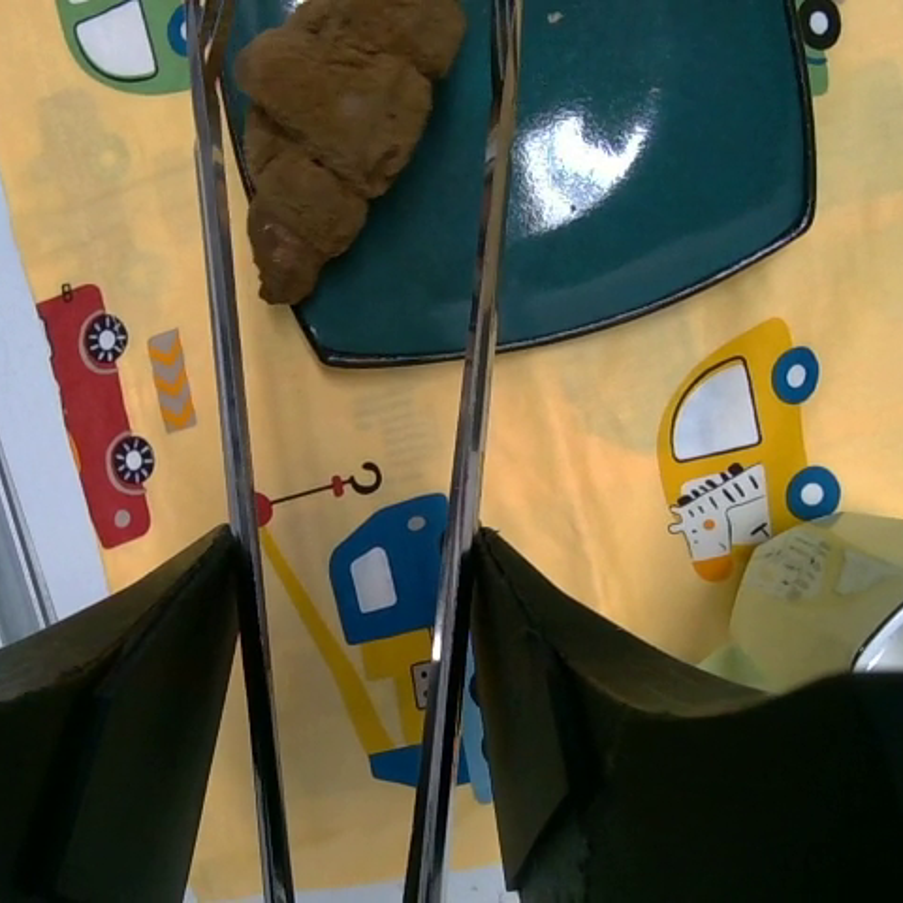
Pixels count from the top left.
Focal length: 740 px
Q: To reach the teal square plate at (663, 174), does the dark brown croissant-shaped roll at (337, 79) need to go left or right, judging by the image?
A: right
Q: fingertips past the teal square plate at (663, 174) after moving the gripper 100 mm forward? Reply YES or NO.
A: NO
